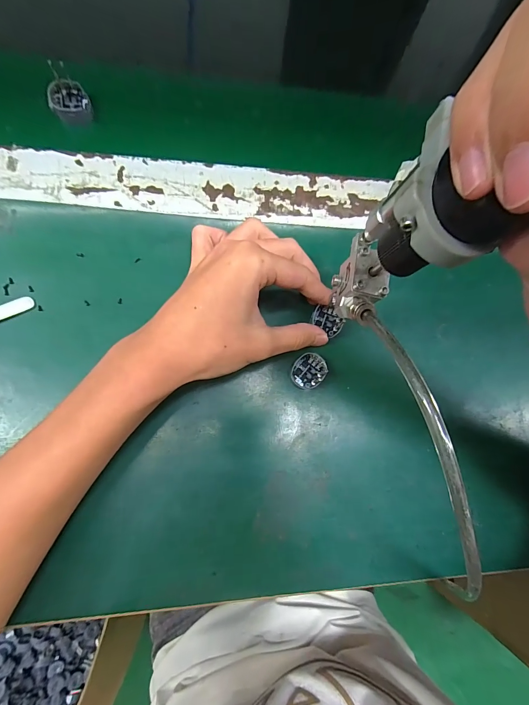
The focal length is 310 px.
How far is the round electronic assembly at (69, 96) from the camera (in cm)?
24.0
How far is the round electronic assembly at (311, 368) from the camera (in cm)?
24.2
